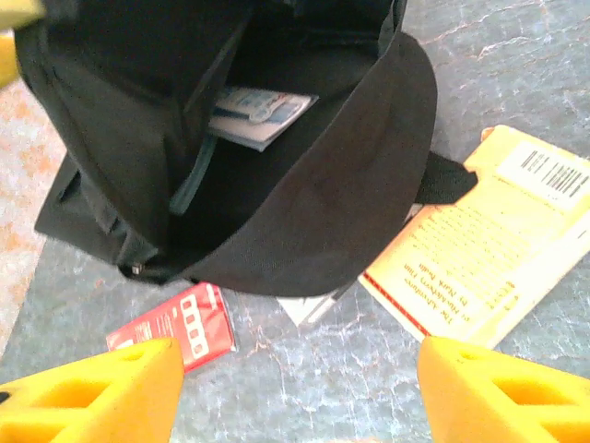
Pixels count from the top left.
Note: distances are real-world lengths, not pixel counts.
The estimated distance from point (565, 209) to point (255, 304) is 27.4 centimeters.
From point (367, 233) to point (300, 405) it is 16.7 centimeters.
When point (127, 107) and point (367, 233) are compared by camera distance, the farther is point (367, 233).
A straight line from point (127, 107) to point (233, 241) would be 10.9 centimeters long.
